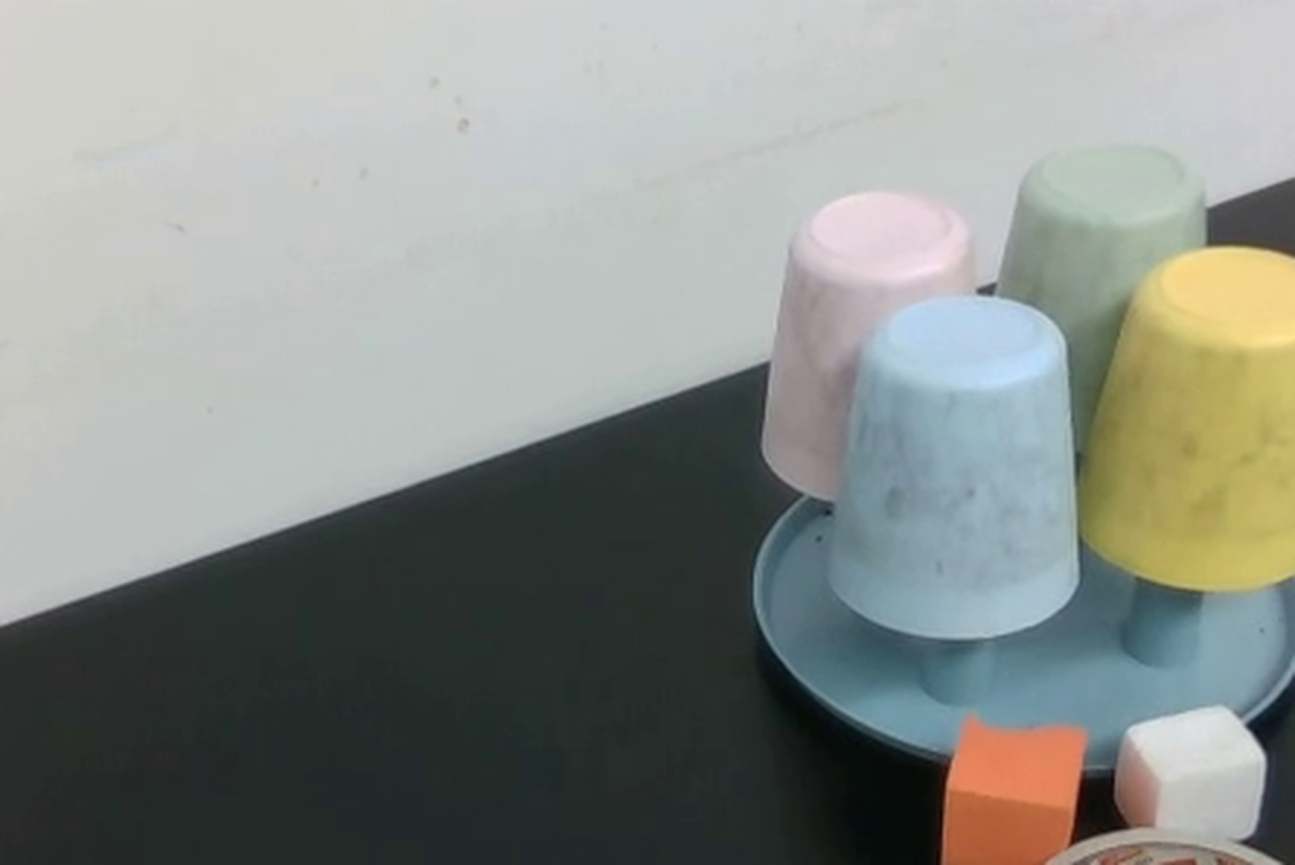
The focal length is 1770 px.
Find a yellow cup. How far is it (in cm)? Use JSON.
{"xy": [1206, 476], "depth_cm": 52.4}
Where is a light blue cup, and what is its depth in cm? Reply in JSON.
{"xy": [955, 557], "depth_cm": 53.1}
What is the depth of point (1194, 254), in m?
0.529
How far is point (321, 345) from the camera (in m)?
0.688
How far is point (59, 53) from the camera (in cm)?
58.1
